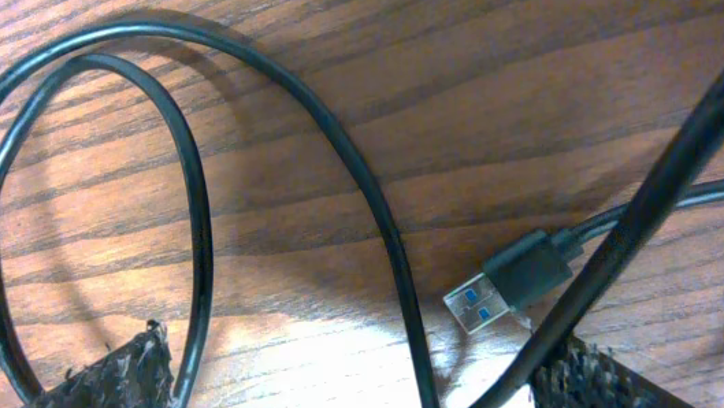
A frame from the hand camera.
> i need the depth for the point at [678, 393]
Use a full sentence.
Seen from the camera, the point at [678, 393] lies at a depth of 0.113 meters.
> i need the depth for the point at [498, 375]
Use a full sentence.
Seen from the camera, the point at [498, 375] lies at a depth of 0.119 meters.
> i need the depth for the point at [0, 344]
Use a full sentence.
Seen from the camera, the point at [0, 344] lies at a depth of 0.139 meters.
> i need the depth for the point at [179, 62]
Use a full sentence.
Seen from the camera, the point at [179, 62] lies at a depth of 0.128 meters.
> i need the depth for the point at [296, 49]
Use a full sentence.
Seen from the camera, the point at [296, 49] lies at a depth of 0.123 meters.
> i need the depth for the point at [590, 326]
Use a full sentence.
Seen from the camera, the point at [590, 326] lies at a depth of 0.115 meters.
